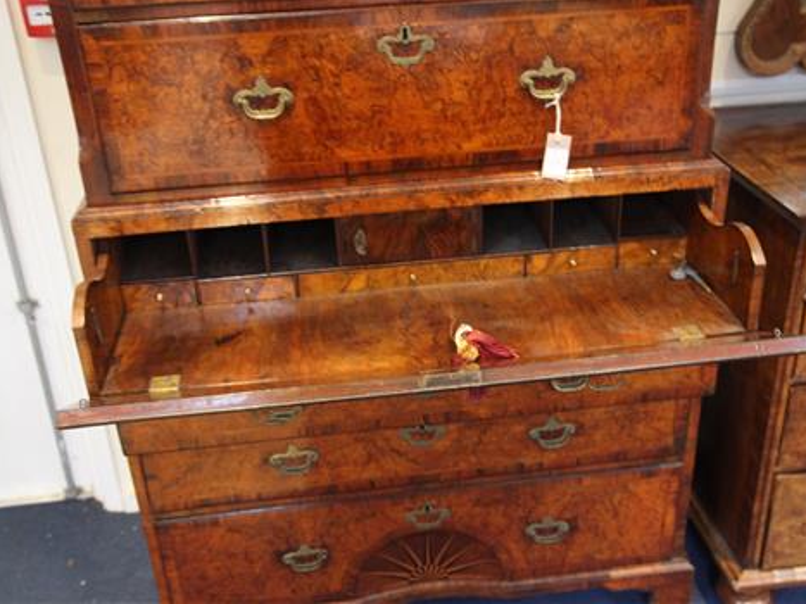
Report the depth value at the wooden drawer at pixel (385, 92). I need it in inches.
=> Approximately 71.9 inches.
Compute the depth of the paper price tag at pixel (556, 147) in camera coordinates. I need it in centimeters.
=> Approximately 186.8 centimeters.
